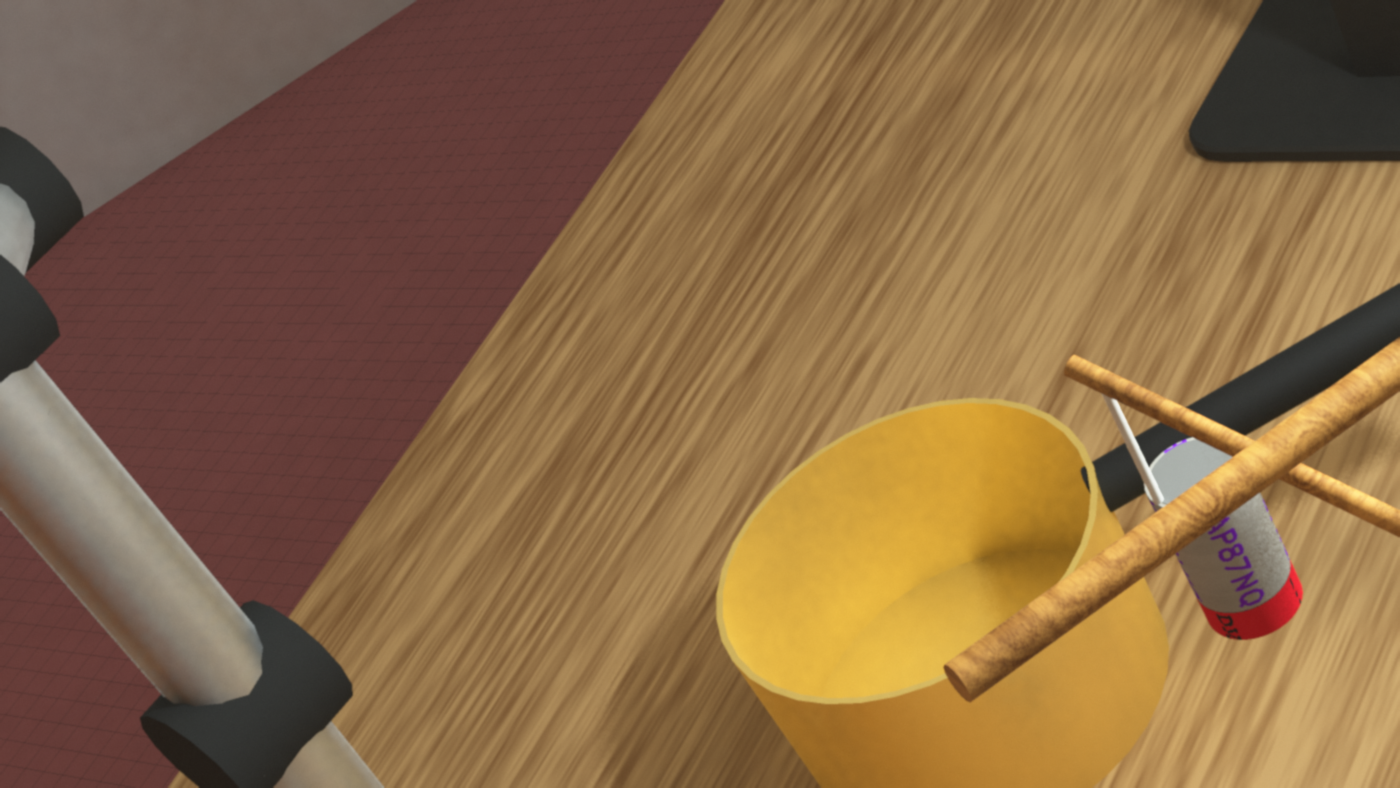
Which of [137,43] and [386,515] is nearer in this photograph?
[386,515]

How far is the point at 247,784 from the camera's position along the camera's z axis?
1011 mm

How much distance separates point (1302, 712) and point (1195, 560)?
417 millimetres

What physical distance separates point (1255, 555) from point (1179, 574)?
48.6cm

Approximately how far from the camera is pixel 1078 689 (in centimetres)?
105.3

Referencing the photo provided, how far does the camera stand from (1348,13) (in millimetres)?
1303

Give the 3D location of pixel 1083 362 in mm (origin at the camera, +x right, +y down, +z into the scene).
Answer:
(92, -8, 637)

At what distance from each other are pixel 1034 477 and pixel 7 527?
250.5 cm

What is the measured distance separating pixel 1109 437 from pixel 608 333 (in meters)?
0.35

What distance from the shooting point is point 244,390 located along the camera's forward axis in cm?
341.4

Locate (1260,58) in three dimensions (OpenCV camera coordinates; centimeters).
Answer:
(29.2, -17.5, 137.9)

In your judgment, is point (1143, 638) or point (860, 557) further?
point (860, 557)

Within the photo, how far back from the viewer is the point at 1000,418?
1136 millimetres

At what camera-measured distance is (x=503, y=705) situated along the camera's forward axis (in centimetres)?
128.3

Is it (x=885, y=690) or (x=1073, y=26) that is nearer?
(x=885, y=690)

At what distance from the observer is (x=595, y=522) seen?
4.455 ft

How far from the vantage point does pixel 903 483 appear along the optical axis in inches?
46.34
